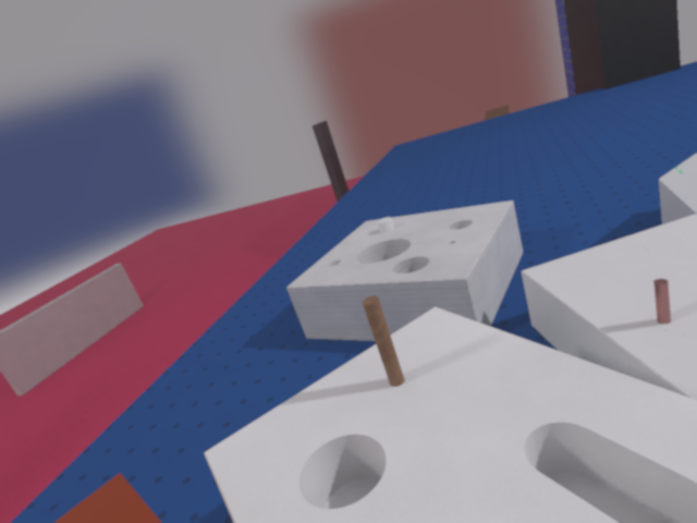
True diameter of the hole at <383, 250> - 0.042 m
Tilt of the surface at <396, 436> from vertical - 90 degrees
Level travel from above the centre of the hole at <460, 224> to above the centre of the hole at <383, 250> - 0.060 m
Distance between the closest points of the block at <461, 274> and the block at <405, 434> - 0.066 m
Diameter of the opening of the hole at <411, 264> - 0.025 m
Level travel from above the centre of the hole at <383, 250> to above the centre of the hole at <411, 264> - 0.045 m
